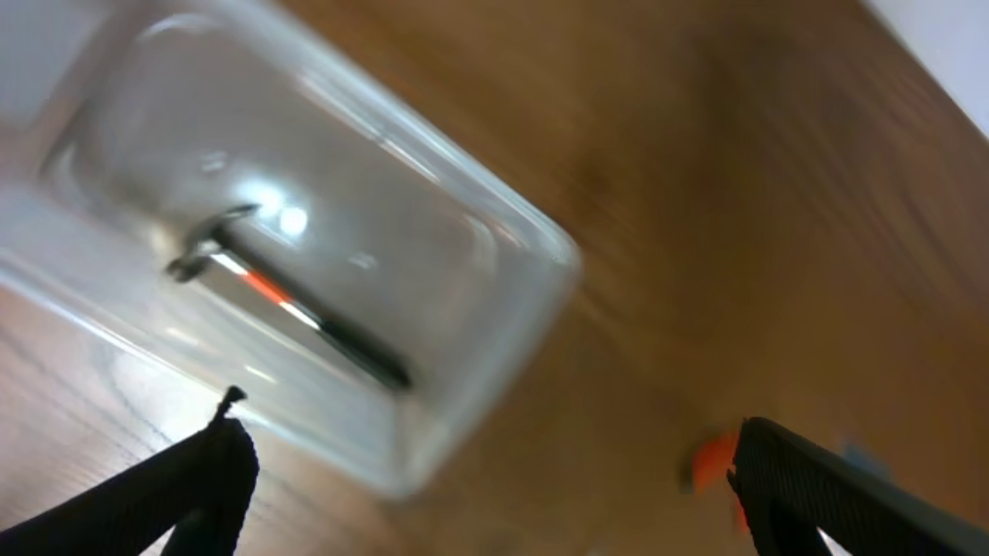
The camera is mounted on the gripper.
(1) Left or right: where is the hammer at pixel (210, 246) relative to the jaws?
Solution: left
